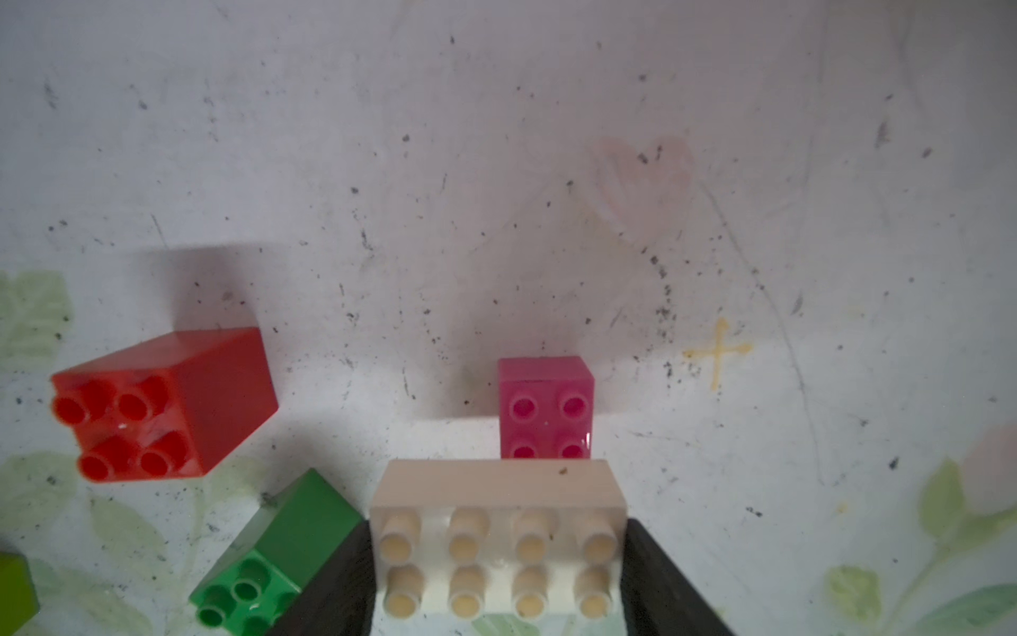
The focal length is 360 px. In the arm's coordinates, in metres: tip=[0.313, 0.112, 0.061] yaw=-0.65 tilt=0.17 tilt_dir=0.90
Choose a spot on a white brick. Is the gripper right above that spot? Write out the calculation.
White brick: pixel (498, 542)
Where the gripper would land: (501, 535)
Error right in the picture ≈ -0.001 m
Error up in the picture ≈ 0.006 m
Picture right, in the arm's axes = (cos(yaw), sin(yaw)) = (cos(-0.65), sin(-0.65)) = (0.796, -0.605)
Picture up, in the arm's axes = (-sin(yaw), cos(yaw)) = (0.605, 0.796)
Move = error right × picture right + error up × picture up = -0.001 × (0.796, -0.605) + 0.006 × (0.605, 0.796) = (0.003, 0.005) m
Goal = tip + move = (0.313, 0.112) + (0.003, 0.005) = (0.316, 0.117) m
Length of the move = √(0.003² + 0.005²) = 0.006 m
Lined up (within 0.02 m)? 0.006 < 0.02, so yes
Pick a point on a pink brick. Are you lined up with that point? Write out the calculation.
Pink brick: pixel (545, 404)
Where the gripper would land: (501, 535)
Error right in the picture ≈ 0.015 m
Error up in the picture ≈ 0.021 m
Picture right, in the arm's axes = (cos(yaw), sin(yaw)) = (cos(-0.65), sin(-0.65)) = (0.796, -0.605)
Picture up, in the arm's axes = (-sin(yaw), cos(yaw)) = (0.605, 0.796)
Move = error right × picture right + error up × picture up = 0.015 × (0.796, -0.605) + 0.021 × (0.605, 0.796) = (0.025, 0.008) m
Goal = tip + move = (0.313, 0.112) + (0.025, 0.008) = (0.338, 0.120) m
Length of the move = √(0.025² + 0.008²) = 0.026 m
Lined up (within 0.02 m)? 0.026 ≥ 0.02, so no
